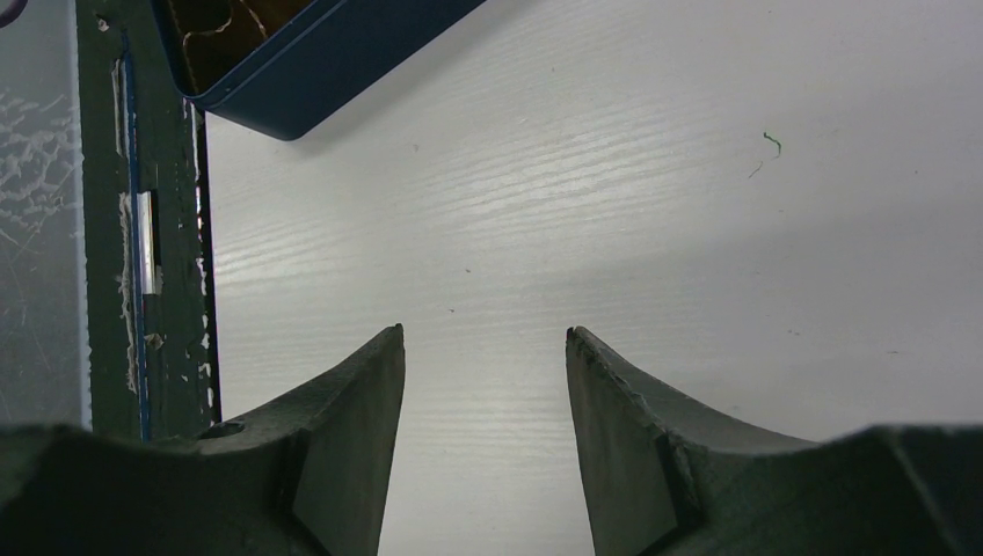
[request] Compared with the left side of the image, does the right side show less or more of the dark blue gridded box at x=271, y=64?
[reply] Less
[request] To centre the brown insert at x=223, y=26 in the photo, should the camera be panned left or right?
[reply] Left
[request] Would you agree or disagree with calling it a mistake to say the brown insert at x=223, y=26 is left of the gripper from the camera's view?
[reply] Disagree
